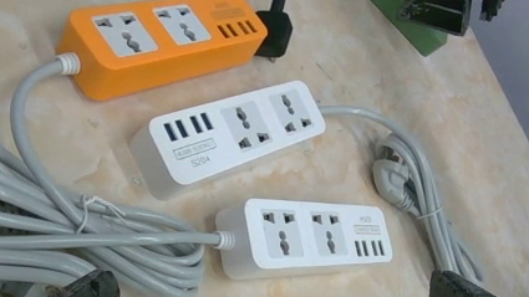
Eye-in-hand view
(1) A robot computes the horizontal offset from the black plug to the orange power strip at (147, 44) in image pixels, with x increasing rightward. Is that offset negative or positive?
Solution: negative
(2) If a divider is placed between the orange power strip at (147, 44) and the black plug, on which side of it in the image does the orange power strip at (147, 44) end up, right or left?
Solution: left
